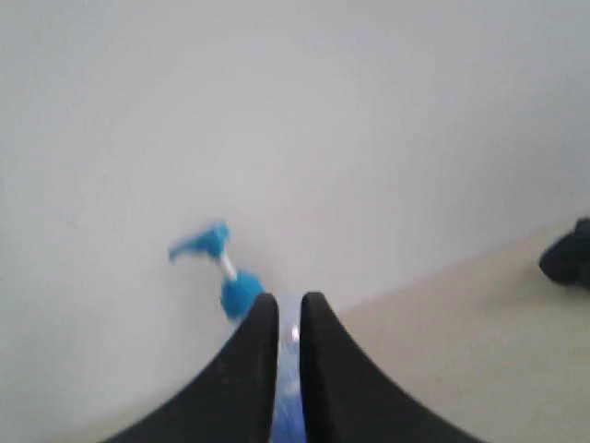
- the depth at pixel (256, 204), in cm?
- It's 62.0 centimetres away.
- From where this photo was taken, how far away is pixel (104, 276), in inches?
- It's roughly 24.4 inches from the lens.
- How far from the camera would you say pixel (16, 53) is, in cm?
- That's 53.9 centimetres.
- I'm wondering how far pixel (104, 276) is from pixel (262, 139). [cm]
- Estimated: 28.3 centimetres.
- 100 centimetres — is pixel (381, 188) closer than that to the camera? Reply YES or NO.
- YES
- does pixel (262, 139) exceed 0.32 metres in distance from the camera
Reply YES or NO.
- YES
